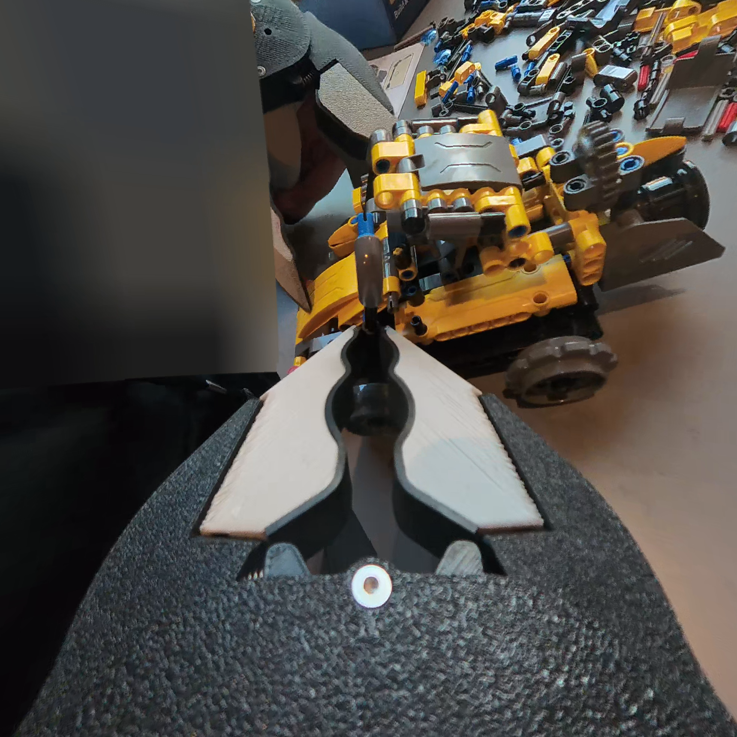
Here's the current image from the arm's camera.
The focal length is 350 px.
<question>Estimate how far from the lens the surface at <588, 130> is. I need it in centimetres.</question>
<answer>11.1</answer>
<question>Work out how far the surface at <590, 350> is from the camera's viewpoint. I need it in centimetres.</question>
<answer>12.1</answer>
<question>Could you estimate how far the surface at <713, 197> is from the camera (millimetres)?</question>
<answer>157</answer>
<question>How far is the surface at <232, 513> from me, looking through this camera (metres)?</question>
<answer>0.067</answer>
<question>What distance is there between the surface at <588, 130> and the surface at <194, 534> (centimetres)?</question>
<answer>15.7</answer>
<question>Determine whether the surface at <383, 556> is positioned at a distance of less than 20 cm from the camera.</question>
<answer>Yep</answer>
